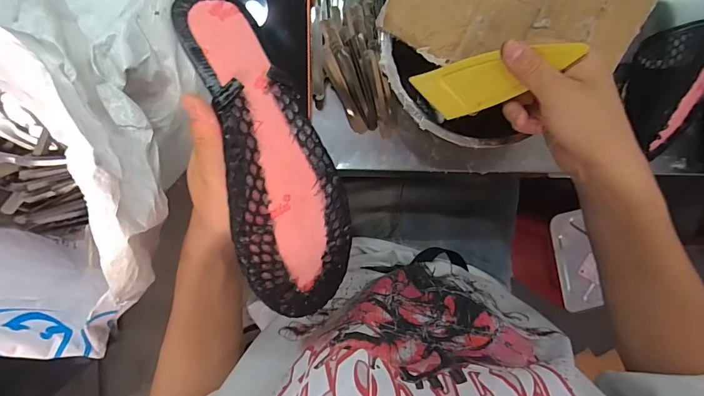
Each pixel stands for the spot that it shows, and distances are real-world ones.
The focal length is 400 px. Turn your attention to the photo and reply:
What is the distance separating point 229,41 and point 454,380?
0.275 metres

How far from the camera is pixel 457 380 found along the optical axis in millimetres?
272

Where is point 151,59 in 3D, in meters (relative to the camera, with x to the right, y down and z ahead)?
(-0.170, -0.118, 0.339)

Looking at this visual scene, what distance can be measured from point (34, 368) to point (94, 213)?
1.098 metres

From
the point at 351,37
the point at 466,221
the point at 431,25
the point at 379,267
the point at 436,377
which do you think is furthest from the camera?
the point at 466,221

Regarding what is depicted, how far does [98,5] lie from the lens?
356 mm

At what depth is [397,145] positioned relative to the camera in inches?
17.48

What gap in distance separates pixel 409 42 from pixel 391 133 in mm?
109

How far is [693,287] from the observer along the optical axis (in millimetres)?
315

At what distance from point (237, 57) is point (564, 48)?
24.2 cm

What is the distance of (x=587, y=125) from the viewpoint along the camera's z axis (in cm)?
29.7

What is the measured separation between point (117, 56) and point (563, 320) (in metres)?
0.968

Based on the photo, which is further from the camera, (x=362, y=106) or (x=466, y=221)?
(x=466, y=221)

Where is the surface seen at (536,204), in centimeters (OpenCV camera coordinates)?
(42.5, 1.5, 92.3)

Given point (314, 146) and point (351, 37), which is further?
point (351, 37)

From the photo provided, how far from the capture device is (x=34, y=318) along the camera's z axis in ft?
1.268

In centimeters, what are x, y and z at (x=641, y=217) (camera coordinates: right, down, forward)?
(21.0, 1.4, 29.1)

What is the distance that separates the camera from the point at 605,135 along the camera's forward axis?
29.3 centimetres

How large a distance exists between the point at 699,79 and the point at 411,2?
0.304 m

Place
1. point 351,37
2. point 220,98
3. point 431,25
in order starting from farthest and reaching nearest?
1. point 351,37
2. point 431,25
3. point 220,98

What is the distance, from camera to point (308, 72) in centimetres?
42.4

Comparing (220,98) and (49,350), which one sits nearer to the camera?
(220,98)

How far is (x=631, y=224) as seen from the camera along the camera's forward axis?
0.965ft
